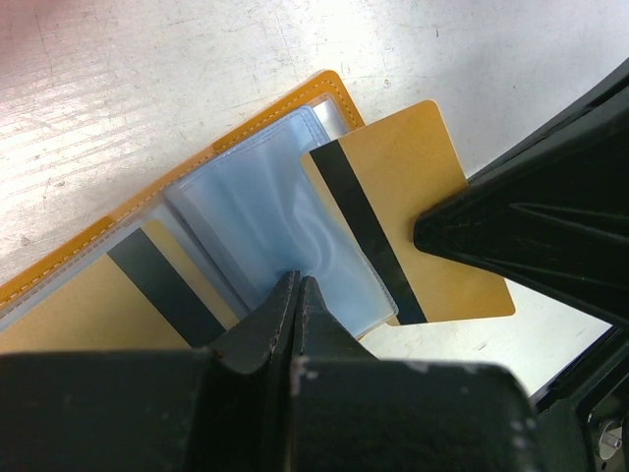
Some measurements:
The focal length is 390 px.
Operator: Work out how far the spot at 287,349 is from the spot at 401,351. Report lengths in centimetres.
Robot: My estimate is 12.3 cm.
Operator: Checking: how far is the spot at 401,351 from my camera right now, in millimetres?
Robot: The camera is 189 mm from the spot at 401,351.
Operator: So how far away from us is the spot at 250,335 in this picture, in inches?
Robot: Approximately 3.4 in.
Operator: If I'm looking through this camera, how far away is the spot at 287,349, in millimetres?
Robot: Around 80 mm.
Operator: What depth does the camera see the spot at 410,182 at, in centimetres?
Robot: About 12.9 cm.
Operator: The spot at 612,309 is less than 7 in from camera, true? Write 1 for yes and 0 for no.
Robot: 1
